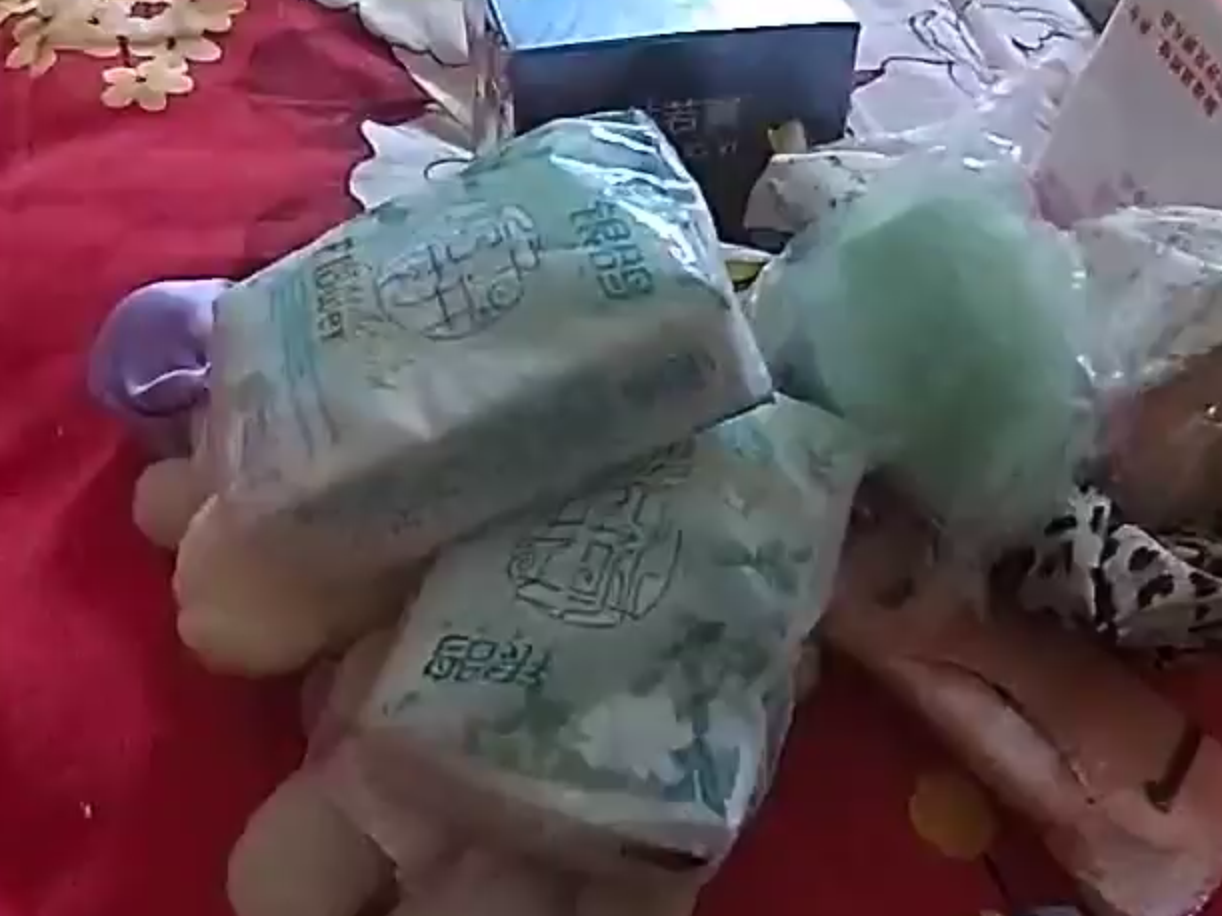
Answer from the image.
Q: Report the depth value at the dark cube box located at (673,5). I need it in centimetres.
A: around 23.1 centimetres
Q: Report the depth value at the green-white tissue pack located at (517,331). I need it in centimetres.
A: around 16.0 centimetres
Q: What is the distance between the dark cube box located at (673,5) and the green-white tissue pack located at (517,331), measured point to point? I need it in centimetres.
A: around 11.4 centimetres
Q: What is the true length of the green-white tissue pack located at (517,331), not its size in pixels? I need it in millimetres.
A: around 77 millimetres
